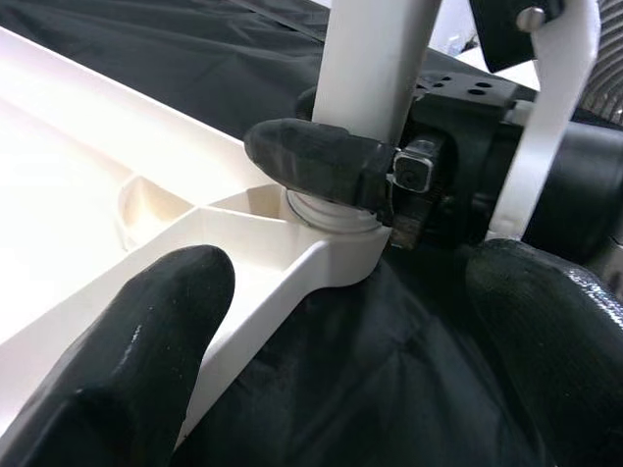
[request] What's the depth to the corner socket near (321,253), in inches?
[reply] Depth: 7.1 inches.
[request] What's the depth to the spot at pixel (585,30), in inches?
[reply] Depth: 3.5 inches.
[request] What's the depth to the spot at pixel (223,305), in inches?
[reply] Depth: 3.8 inches.
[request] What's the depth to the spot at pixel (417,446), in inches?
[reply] Depth: 6.6 inches.
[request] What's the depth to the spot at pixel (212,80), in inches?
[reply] Depth: 14.0 inches.
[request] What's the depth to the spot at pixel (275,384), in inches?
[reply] Depth: 6.8 inches.
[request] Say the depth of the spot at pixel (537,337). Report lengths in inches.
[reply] Maybe 2.8 inches.
